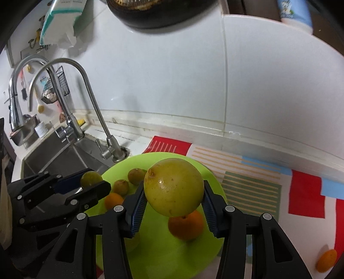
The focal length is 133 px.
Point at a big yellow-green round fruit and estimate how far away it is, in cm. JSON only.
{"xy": [174, 186], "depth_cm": 8.8}
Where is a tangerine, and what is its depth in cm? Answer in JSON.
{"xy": [185, 225], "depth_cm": 12.4}
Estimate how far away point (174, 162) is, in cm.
10.2
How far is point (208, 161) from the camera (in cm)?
22.9
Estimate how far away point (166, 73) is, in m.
0.213
